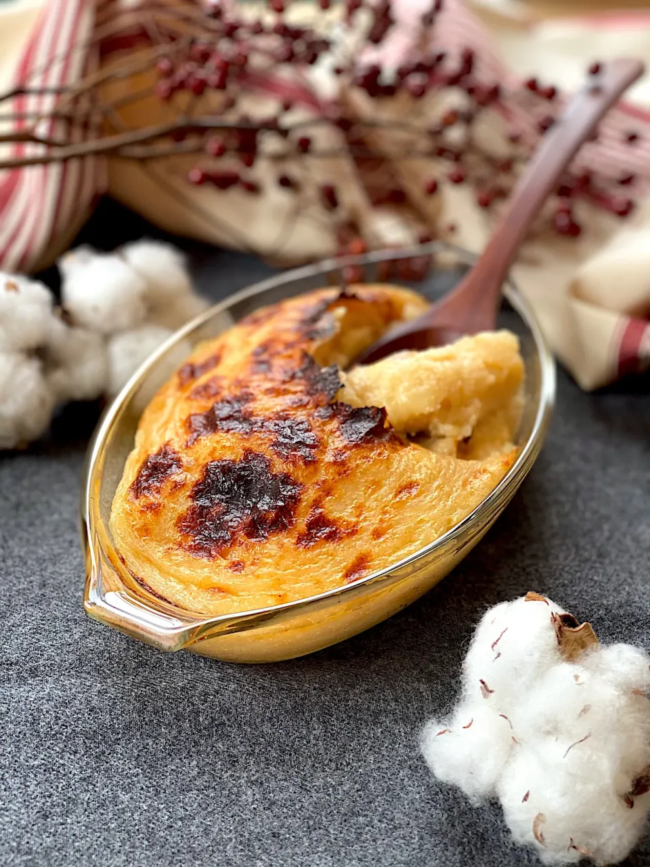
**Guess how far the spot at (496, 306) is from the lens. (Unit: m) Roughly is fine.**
0.57

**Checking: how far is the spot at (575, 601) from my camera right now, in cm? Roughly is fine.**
49

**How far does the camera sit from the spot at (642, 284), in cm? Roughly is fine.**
59

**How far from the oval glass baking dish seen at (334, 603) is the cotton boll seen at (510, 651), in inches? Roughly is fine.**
2

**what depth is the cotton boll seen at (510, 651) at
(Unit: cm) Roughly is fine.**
41

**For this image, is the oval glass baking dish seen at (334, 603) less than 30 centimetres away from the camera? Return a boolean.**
False

